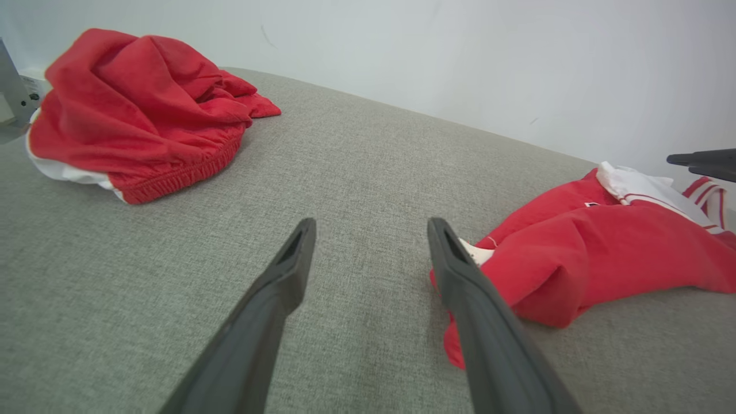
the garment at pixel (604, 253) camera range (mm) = 187
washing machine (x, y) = not found
